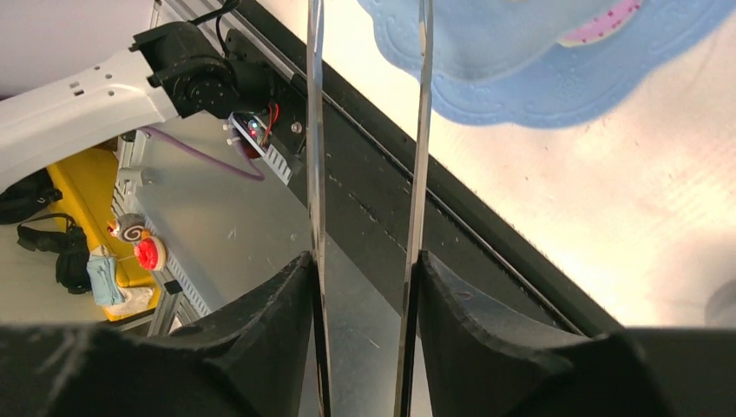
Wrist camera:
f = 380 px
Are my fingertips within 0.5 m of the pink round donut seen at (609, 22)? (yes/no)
Yes
